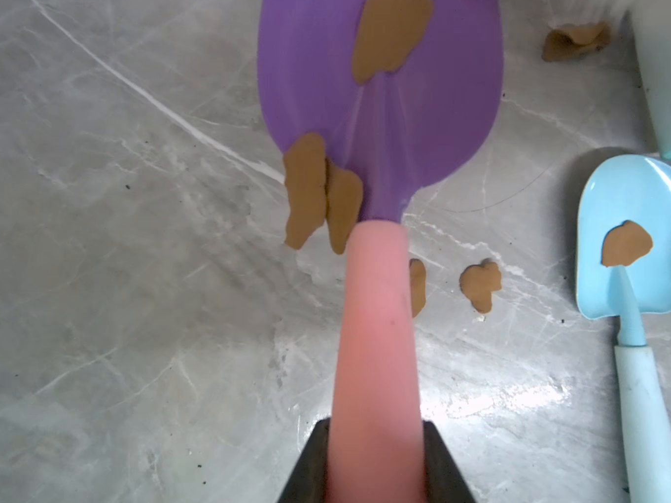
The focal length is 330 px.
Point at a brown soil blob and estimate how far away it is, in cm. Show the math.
Pixel: (629, 242)
Edges: (601, 259), (646, 231)
Apparent size = sqrt((646 - 601)**2 + (259 - 231)**2) = 53 px
True size ~ 2.9 cm
Depth = focal length * true size / apparent size = 330 * 2.9 / 53 = 18.1 cm
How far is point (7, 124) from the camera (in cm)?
18.5
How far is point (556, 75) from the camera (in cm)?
19.7
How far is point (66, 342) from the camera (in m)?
0.185
